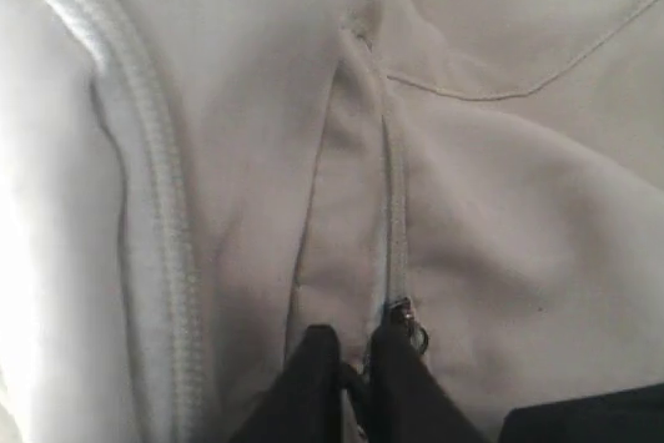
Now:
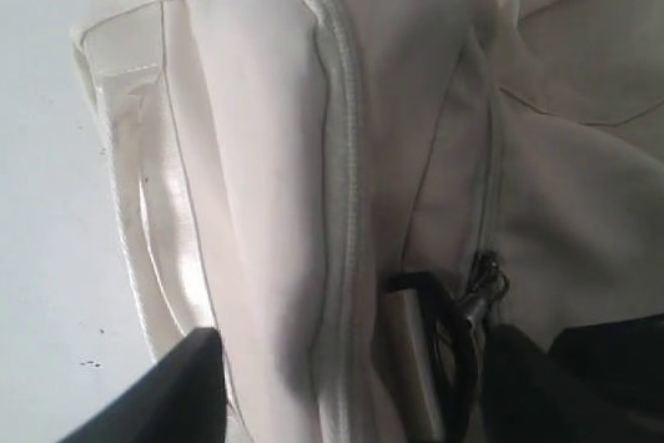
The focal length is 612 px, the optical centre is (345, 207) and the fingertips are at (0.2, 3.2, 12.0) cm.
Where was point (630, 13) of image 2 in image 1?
out of view
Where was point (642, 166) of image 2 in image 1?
[563, 157]
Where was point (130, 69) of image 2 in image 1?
out of view
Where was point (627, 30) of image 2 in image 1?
out of view
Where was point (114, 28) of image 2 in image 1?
out of view
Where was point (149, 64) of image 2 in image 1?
out of view
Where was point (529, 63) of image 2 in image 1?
[426, 38]
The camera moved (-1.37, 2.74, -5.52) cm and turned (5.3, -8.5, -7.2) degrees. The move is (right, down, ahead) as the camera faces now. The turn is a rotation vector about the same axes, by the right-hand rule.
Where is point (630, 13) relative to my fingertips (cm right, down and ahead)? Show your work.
Match in image 1: out of view, so can't triangulate
Depth ≈ 29.4 cm
Right of the camera ≈ 13.5 cm
Down from the camera ≈ -9.2 cm
Offset = (right, down, depth) - fingertips = (13.5, -9.2, 29.4) - (0.2, 3.2, 12.0) = (13.3, -12.4, 17.4) cm
Between the fingers? no
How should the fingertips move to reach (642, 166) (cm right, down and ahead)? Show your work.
Match in image 1: (563, 157)
Lens distortion: small
Corrected for the turn = (563, 157) rotated by (-5.3, 8.5, 7.2) degrees = (673, 248)
Disparity in y = 248 - 166 = 82 px
Pixels from centre = 248 - 207 = 41 px
Depth = (focal length × move down - pixels from centre × move ahead) / disparity = (612 × 2.74 - 41 × (-5.52)) / 82 = (1676.88 - (-226.32)) / 82 = 1903.2 / 82 = 23.2 cm
Right of the camera = (x - centre x) × depth / focal length = (642 - 345) × 23.2 / 612 = 11.3 cm
Down from the camera = (y - centre y) × depth / focal length = (166 - 207) × 23.2 / 612 = -1.6 cm
Offset = (right, down, depth) - fingertips = (11.3, -1.6, 23.2) - (0.2, 3.2, 12.0) = (11.1, -4.8, 11.2) cm
Between the fingers? no
